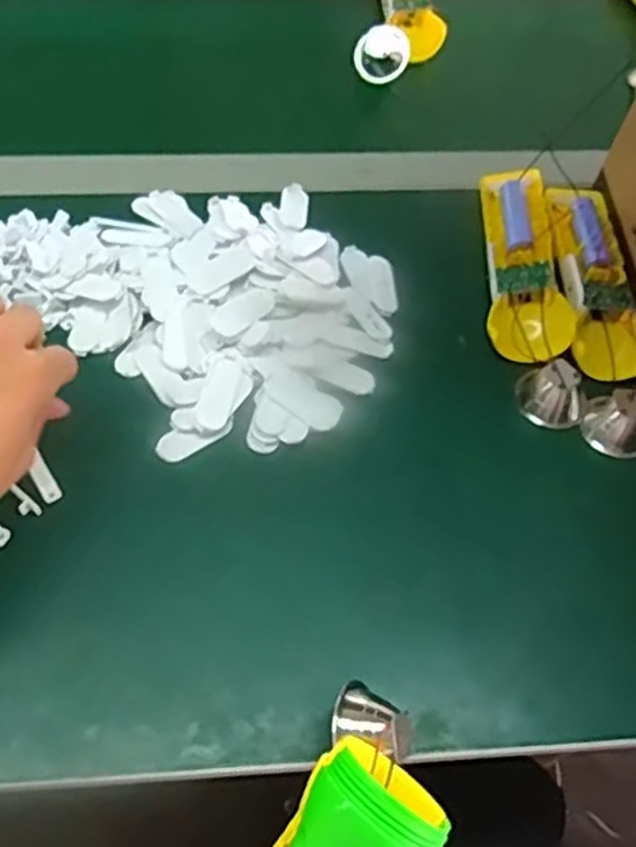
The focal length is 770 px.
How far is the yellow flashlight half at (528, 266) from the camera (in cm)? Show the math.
Edge pixels: (524, 170), (533, 364)
Real size: about 13.3 cm
Size in pixels = sqrt((533 - 524)^2 + (364 - 170)^2) = 194 px
Depth = focal length * real size / size in pixels = 770 * 13.3 / 194 = 52.8 cm
